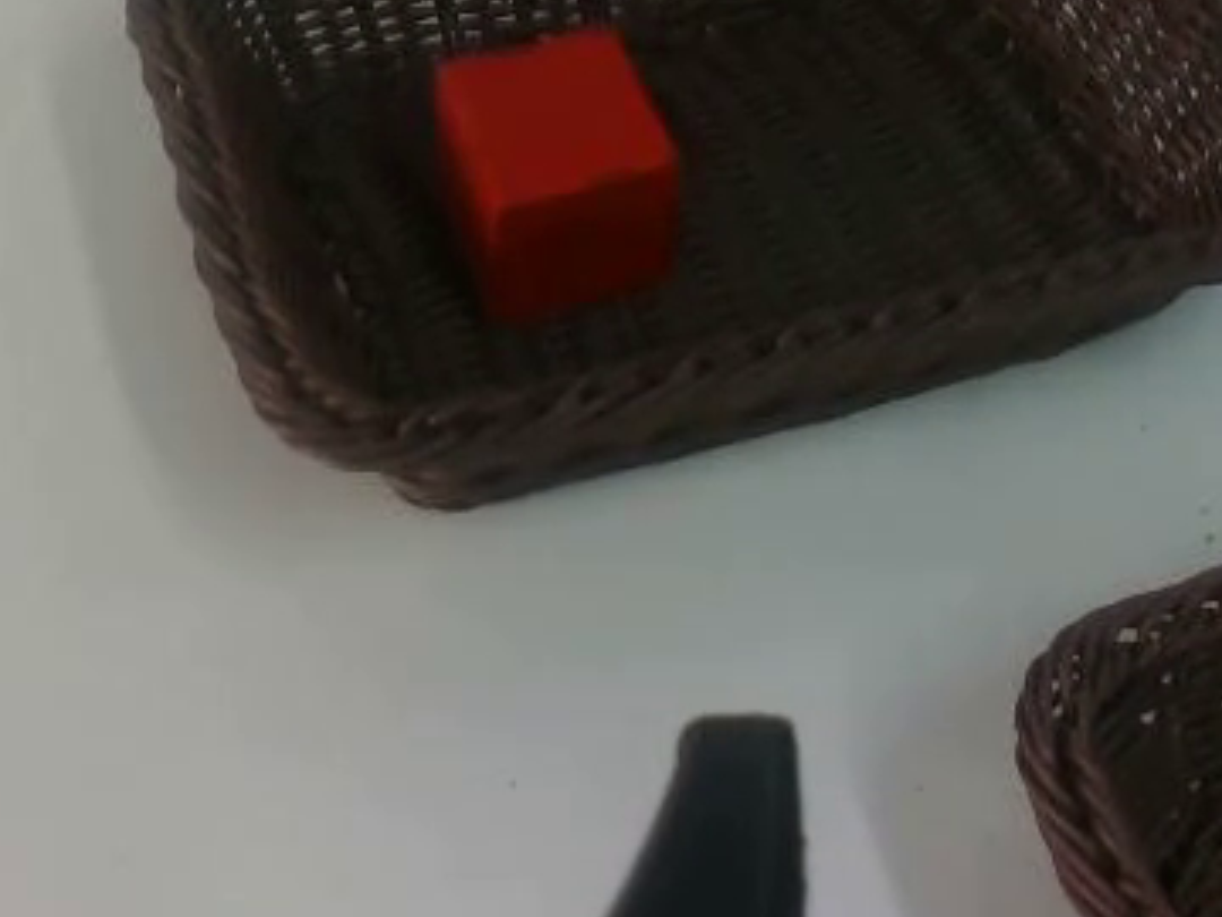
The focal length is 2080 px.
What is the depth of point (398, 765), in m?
0.483
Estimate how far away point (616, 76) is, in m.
0.532
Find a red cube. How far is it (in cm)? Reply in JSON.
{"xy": [561, 164], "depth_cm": 51.2}
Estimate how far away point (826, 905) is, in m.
0.472
